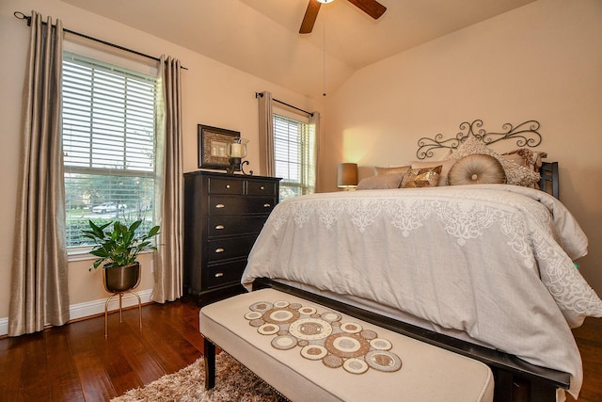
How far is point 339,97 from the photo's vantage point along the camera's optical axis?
4359 mm

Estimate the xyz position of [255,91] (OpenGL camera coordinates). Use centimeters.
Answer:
(-60, 143, -355)

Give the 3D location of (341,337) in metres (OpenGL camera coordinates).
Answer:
(0.15, -0.50, -0.99)

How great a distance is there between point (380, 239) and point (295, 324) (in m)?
0.57

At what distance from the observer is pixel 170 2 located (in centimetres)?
246

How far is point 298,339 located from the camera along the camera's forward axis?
3.23 feet

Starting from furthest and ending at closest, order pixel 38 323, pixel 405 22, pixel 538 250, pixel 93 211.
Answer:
pixel 405 22, pixel 93 211, pixel 38 323, pixel 538 250

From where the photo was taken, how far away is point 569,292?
2.99ft

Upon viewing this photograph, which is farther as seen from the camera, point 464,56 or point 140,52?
point 464,56

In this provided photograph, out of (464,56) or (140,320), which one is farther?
(464,56)

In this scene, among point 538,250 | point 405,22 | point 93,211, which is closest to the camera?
point 538,250

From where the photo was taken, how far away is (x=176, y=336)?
6.16ft

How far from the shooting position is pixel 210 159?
302cm

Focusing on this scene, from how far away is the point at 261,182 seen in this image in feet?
9.62

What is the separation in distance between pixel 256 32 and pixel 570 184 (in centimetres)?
347

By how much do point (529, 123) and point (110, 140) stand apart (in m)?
3.96

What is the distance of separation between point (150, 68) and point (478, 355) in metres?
3.25

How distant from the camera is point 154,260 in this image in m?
2.56

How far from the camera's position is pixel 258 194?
2906 mm

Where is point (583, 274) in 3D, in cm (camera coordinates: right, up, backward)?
(246, -64, -235)

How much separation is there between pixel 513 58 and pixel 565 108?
2.36ft

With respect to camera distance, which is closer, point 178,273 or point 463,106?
point 178,273

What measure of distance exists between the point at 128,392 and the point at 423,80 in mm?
4022
